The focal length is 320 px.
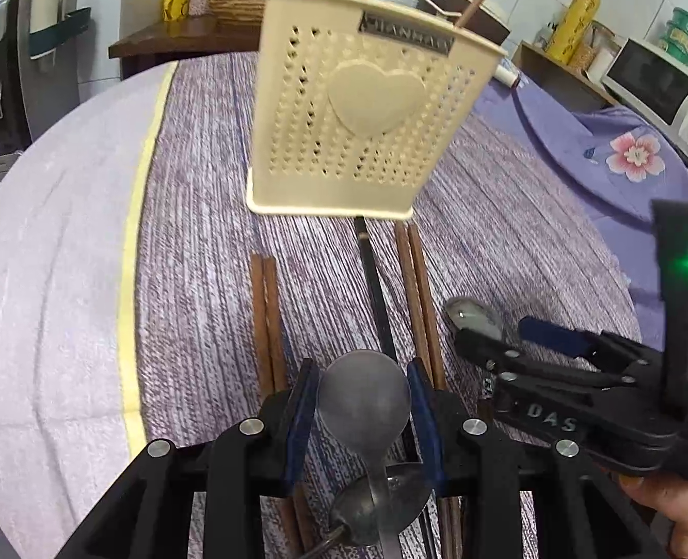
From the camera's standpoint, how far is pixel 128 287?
16.2cm

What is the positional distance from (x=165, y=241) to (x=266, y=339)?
0.326ft

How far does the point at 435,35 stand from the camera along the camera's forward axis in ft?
0.414

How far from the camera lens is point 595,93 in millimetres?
612

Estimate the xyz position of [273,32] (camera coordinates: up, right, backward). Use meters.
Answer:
(0.119, -0.036, -0.117)

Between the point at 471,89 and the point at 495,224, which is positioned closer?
the point at 471,89

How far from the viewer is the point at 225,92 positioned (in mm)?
324

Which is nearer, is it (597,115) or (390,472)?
(390,472)

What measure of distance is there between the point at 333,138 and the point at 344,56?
5.5 cm

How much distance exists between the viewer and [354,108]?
163 millimetres

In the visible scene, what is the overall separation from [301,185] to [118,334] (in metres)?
0.151

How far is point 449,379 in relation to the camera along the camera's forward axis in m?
0.179

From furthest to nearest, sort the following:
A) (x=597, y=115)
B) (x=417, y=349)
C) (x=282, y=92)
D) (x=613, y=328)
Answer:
(x=597, y=115) > (x=613, y=328) > (x=417, y=349) > (x=282, y=92)

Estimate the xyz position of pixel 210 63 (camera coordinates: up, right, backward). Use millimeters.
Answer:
(323, -205, -366)

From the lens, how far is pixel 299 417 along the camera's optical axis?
82 mm

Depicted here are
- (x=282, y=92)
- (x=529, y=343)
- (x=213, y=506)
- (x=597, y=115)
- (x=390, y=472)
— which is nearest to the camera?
(x=213, y=506)

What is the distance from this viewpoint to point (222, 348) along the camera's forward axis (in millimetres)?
159

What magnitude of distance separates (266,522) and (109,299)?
0.496 feet

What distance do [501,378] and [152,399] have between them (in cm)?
16.5

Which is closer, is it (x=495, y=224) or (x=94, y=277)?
(x=94, y=277)

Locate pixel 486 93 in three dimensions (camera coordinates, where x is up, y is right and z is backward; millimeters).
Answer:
(455, 340, -619)

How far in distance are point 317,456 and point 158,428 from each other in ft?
0.264

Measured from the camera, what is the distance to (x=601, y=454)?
0.075 metres
